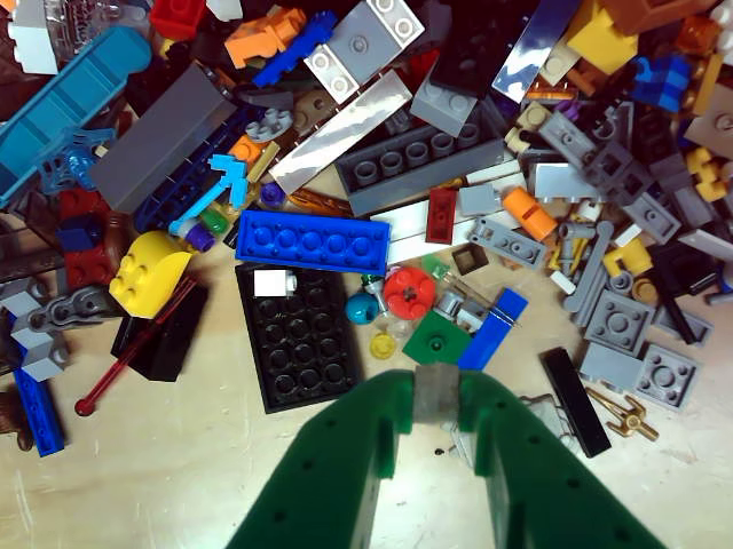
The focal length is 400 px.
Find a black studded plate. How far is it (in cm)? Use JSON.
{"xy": [301, 337], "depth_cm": 17.8}
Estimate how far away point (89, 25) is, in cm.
18.5
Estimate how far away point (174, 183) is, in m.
0.179
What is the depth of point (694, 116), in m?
0.138
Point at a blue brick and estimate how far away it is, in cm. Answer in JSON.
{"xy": [273, 237], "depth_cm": 18.0}
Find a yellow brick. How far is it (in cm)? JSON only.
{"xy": [591, 34], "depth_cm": 14.5}
